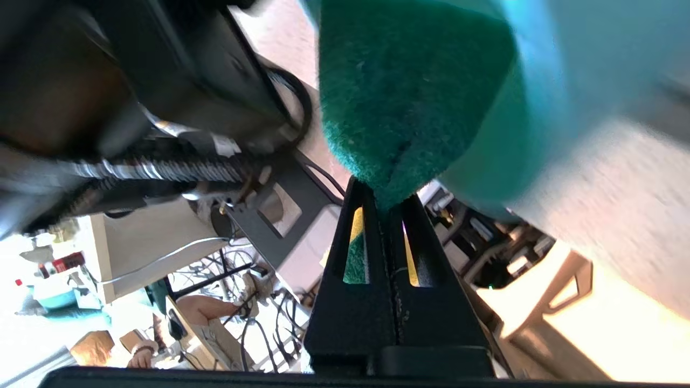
the spot at pixel (263, 294) depth value = 2.38m.
the spot at pixel (245, 221) or the spot at pixel (595, 199) nearer camera = The spot at pixel (595, 199).
the spot at pixel (543, 293) camera range = 0.96m.
depth to the spot at pixel (229, 261) = 2.31m.
nearest pick (the spot at pixel (451, 217), the spot at pixel (111, 316)) = The spot at pixel (451, 217).
